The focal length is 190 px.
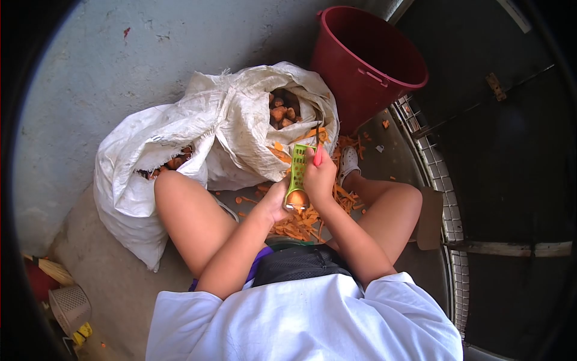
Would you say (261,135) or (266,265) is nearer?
(266,265)

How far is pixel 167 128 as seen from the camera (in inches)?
16.18

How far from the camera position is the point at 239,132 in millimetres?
510

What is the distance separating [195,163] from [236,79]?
0.948ft

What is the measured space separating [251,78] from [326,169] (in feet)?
1.398

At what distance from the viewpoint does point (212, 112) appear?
479 millimetres

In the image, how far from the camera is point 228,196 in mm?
782

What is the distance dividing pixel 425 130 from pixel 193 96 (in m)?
1.149

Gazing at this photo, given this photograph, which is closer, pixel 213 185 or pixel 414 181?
pixel 213 185

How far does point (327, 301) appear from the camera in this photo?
0.232 m

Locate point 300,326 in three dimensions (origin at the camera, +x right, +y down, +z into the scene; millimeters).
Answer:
(6, 185, 194)

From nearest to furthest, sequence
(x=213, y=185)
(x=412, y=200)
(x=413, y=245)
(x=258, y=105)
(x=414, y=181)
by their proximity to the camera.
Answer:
(x=412, y=200) < (x=258, y=105) < (x=213, y=185) < (x=413, y=245) < (x=414, y=181)

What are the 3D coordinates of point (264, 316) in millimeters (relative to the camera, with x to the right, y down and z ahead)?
(-41, 170, 195)

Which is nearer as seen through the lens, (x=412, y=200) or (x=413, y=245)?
(x=412, y=200)

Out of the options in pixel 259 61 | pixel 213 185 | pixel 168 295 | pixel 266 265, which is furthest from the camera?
pixel 259 61

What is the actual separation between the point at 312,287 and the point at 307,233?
1.833ft

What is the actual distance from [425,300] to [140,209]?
0.668 metres

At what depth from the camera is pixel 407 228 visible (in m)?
0.397

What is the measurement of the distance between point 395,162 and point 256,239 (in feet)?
3.103

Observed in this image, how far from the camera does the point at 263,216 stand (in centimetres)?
34.5

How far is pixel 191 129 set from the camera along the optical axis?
17.38 inches

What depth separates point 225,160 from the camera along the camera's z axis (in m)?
0.593

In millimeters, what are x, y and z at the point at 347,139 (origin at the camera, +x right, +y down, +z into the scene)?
(262, -235, 907)
